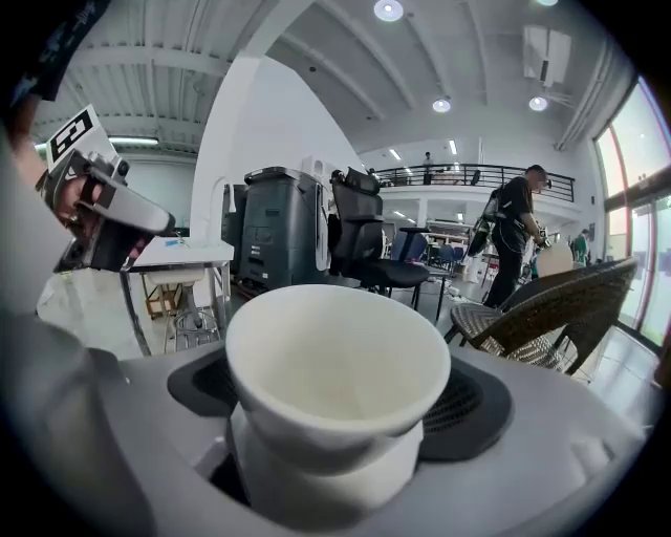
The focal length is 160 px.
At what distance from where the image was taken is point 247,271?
117.9 centimetres

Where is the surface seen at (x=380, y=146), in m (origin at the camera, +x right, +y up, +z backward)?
(2.001, 4.806, -5.378)

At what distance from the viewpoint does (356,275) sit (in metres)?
0.872

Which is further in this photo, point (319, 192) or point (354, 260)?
point (319, 192)

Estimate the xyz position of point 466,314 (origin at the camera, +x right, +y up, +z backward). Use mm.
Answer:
(419, -152, -391)

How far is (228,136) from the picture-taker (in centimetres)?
90.4

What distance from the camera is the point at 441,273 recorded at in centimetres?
111.7

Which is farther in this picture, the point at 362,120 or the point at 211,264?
the point at 362,120

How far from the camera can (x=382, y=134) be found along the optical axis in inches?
199.27

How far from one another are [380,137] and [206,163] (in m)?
6.769

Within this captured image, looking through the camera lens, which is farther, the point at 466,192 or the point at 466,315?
the point at 466,192

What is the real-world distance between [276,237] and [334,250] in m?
0.410

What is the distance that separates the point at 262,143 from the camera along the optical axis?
1788mm

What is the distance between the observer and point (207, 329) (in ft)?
2.626

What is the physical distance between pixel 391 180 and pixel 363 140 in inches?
85.47

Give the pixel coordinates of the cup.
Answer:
(338, 366)

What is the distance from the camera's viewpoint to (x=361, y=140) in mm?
5596

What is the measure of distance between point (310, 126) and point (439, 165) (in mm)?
4630
